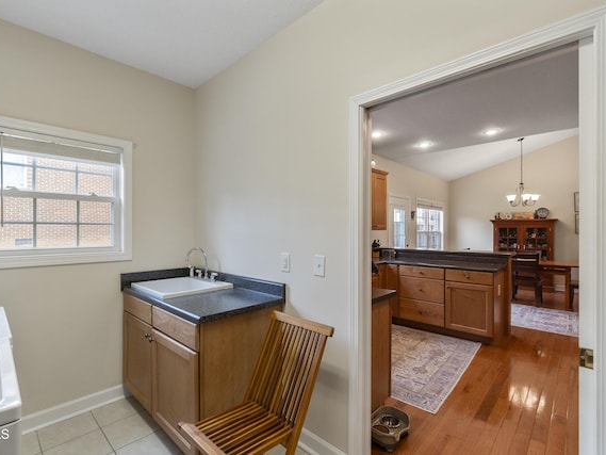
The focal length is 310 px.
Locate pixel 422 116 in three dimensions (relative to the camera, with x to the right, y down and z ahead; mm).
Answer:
(1265, -1178, 3385)

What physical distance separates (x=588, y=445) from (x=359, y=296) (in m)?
0.95

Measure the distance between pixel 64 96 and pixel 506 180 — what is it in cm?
933

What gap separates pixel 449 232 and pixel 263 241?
27.7ft

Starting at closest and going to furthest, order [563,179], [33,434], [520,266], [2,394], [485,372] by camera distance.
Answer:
[2,394] → [33,434] → [485,372] → [520,266] → [563,179]

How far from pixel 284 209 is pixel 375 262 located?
2733 millimetres

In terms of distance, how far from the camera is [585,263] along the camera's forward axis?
107 centimetres

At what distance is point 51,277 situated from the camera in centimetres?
216

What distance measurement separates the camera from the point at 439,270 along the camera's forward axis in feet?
13.1

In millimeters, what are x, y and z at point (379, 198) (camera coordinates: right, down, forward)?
(1161, -437, 4818)

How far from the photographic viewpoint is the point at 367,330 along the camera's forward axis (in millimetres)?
1715

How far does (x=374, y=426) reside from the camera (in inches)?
81.1

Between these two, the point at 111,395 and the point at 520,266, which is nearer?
the point at 111,395

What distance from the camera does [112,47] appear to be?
225cm

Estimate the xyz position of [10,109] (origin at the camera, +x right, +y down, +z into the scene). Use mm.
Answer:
(-1900, -766, 1984)

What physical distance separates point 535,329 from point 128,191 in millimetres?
5170

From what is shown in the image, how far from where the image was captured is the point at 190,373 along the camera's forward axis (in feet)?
5.57

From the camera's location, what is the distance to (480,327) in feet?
12.2

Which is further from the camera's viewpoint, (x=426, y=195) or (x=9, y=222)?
(x=426, y=195)

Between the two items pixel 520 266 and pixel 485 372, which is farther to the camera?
pixel 520 266

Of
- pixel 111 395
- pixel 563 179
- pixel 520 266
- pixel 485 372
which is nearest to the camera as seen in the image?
pixel 111 395

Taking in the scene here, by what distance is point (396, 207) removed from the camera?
21.4ft

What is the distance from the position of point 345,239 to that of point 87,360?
2.16 metres
